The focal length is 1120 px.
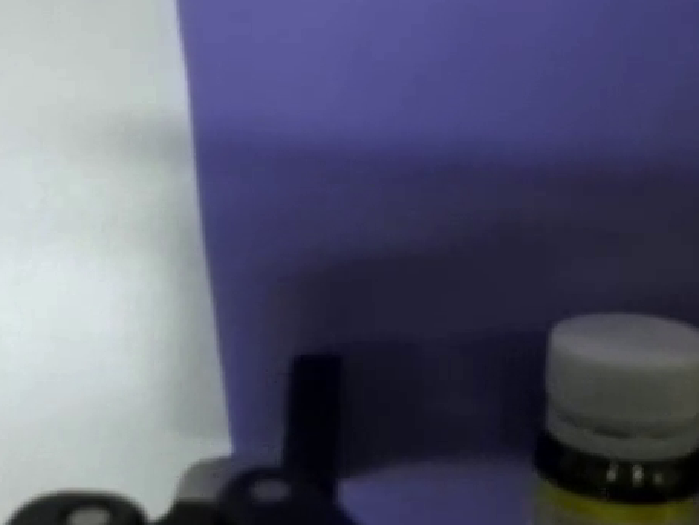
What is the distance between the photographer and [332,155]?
0.516ft

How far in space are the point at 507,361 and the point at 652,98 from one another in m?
0.043

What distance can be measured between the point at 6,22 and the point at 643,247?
9.4 centimetres

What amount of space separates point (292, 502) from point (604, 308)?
6.4 centimetres

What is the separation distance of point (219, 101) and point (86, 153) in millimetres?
20

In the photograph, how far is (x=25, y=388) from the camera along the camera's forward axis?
168 millimetres

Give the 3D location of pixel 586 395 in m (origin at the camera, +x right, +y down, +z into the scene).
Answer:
(0.031, 0.017, 0.144)

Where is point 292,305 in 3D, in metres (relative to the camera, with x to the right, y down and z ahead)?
(-0.008, 0.006, 0.163)

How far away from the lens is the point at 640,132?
156mm

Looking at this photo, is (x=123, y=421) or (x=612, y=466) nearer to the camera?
(x=612, y=466)

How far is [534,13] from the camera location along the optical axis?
0.499 ft

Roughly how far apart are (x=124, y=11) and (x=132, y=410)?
5.8cm

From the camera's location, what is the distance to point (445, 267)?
161 millimetres

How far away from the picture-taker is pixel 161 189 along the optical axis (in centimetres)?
16.0

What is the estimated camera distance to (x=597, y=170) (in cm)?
15.7

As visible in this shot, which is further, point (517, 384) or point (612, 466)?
point (517, 384)

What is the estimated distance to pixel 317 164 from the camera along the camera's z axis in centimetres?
15.8

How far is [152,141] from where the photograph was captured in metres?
0.158

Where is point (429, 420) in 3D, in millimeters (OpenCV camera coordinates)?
(12, 24, 168)
